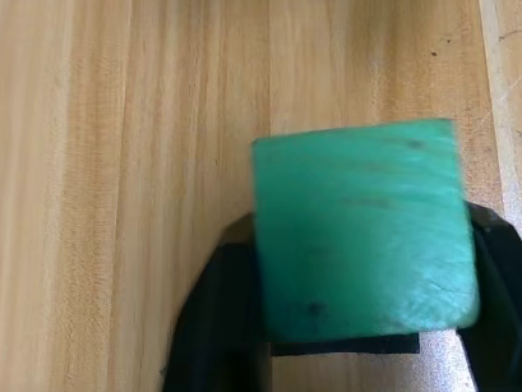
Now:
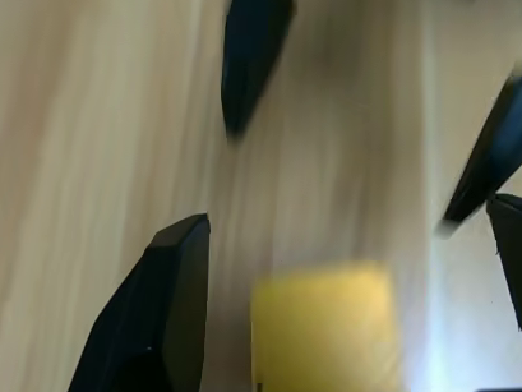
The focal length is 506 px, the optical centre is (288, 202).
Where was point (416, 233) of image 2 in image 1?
[472, 80]
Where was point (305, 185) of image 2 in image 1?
[310, 33]
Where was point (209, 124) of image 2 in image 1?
out of view
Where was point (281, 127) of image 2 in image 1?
out of view
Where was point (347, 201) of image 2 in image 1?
[371, 47]
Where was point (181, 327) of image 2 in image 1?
on the gripper
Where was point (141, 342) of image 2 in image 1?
on the gripper
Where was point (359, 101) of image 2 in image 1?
out of view
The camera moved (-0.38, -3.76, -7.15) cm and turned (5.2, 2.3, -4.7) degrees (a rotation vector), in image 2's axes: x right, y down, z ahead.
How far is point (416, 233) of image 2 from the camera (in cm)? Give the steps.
In image 1: (472, 80)
Lens distortion: small
With the camera's turn undone = (472, 80) rotated by (-5.2, -2.3, 4.7) degrees = (454, 143)
Shift in y = 143 - 233 = -90 px
Pixels from centre = 143 - 202 = -59 px
Depth = (focal length × move down - pixels from centre × move ahead) / shift = (506 × (-3.76) - (-59) × (-7.15)) / (-90) = (-1902.56 - 421.85) / (-90) = -2324.41 / (-90) = 25.8 cm
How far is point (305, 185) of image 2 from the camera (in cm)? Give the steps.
In image 1: (310, 33)
Lens distortion: small
With the camera's turn undone = (310, 33) rotated by (-5.2, -2.3, 4.7) degrees = (301, 84)
Shift in y = 84 - 185 = -101 px
Pixels from centre = 84 - 202 = -118 px
Depth = (focal length × move down - pixels from centre × move ahead) / shift = (506 × (-3.76) - (-118) × (-7.15)) / (-101) = (-1902.56 - 843.7) / (-101) = -2746.26 / (-101) = 27.2 cm
